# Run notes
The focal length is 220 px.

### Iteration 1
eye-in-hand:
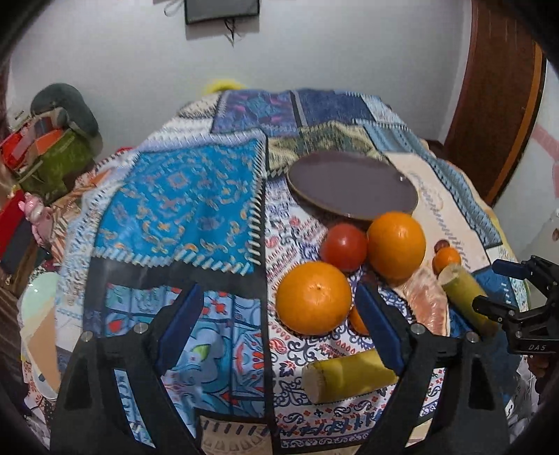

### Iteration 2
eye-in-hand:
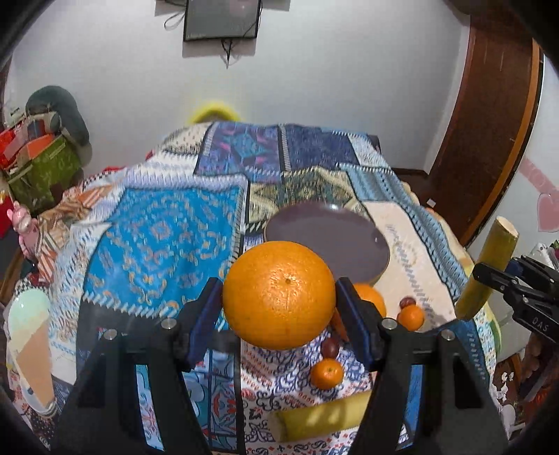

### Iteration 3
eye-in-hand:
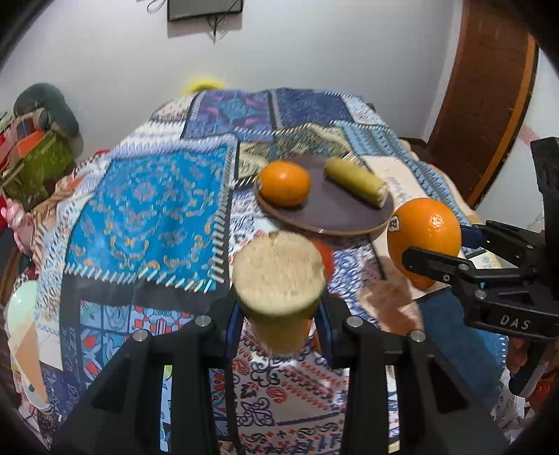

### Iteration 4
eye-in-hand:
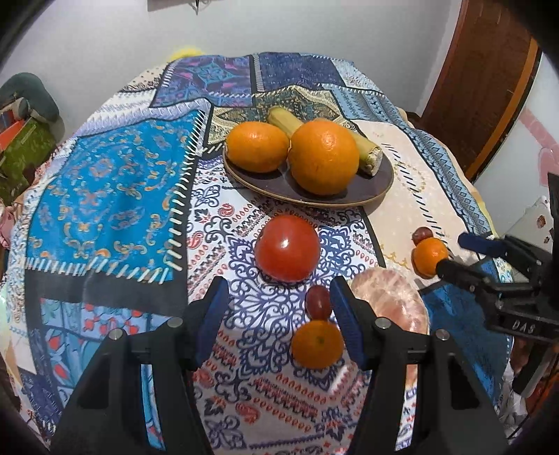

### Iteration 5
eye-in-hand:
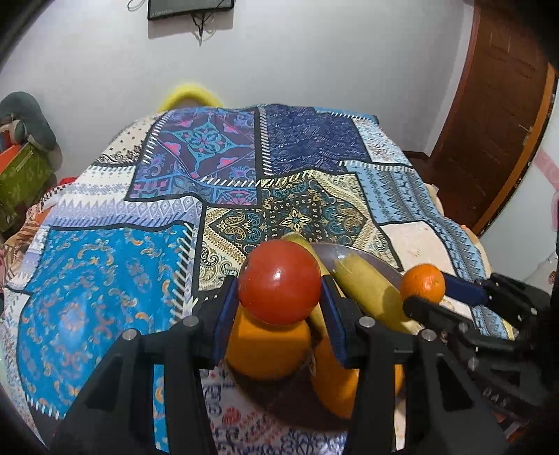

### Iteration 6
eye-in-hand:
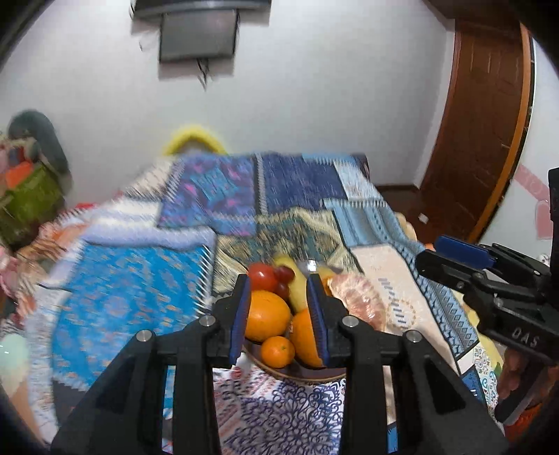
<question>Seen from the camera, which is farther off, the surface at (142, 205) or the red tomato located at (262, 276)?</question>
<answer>The surface at (142, 205)</answer>
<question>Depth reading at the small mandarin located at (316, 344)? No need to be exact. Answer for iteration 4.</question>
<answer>Approx. 113 millimeters</answer>
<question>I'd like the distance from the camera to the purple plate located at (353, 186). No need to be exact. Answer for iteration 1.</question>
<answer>Approx. 303 millimeters</answer>
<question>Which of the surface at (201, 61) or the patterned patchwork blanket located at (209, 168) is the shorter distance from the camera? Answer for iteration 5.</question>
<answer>The patterned patchwork blanket located at (209, 168)</answer>
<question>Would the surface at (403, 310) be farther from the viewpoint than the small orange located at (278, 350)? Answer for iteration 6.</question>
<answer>Yes</answer>
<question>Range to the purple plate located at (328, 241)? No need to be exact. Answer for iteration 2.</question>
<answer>Approx. 332 millimeters</answer>
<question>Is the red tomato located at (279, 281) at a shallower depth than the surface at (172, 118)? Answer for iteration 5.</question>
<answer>Yes</answer>
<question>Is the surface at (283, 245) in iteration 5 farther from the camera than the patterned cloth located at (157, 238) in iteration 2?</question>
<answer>No</answer>
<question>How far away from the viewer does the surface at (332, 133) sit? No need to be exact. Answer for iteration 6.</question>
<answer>Approx. 1345 millimeters</answer>
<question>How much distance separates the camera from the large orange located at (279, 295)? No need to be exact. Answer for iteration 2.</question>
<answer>Approx. 95 millimeters</answer>
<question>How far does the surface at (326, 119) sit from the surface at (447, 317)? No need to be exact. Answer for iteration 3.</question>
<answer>Approx. 464 millimeters</answer>
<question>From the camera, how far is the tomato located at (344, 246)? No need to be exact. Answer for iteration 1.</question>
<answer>Approx. 189 millimeters</answer>
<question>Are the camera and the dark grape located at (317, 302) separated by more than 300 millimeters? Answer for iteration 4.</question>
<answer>No</answer>
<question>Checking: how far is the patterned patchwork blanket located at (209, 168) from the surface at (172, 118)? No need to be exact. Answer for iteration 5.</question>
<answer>Approx. 160 millimeters</answer>
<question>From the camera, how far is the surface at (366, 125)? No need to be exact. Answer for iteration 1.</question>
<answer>Approx. 454 millimeters</answer>
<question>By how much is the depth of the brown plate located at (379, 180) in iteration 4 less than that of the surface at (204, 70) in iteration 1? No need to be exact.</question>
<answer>726 millimeters</answer>
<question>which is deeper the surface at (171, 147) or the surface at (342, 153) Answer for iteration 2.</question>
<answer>The surface at (342, 153)</answer>
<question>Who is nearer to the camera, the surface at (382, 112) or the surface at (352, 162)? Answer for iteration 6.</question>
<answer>The surface at (352, 162)</answer>
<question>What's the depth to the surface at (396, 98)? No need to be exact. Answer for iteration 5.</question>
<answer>Approx. 1214 millimeters</answer>
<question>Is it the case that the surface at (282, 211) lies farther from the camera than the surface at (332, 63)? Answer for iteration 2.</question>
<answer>No</answer>
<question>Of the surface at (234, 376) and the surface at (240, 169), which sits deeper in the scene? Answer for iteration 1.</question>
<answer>The surface at (240, 169)</answer>
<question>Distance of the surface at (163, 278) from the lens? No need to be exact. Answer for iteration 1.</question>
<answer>Approx. 186 millimeters</answer>
